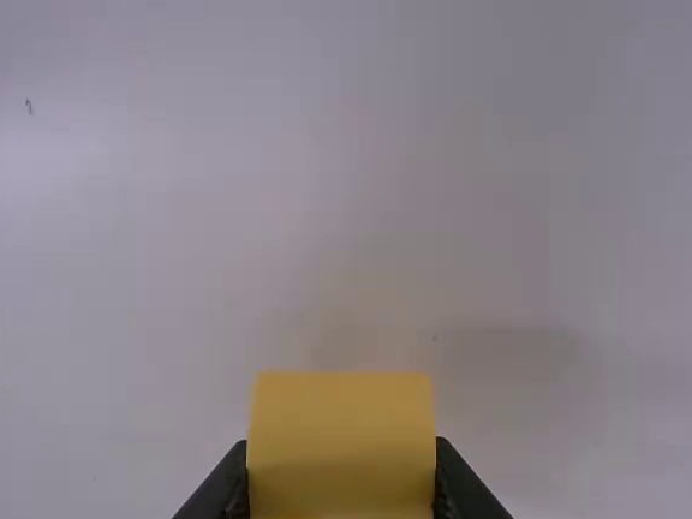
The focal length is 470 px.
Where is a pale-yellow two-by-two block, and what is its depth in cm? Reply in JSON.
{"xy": [342, 441], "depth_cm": 8.0}
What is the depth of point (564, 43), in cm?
9.4
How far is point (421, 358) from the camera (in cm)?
12.0
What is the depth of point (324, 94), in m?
0.104
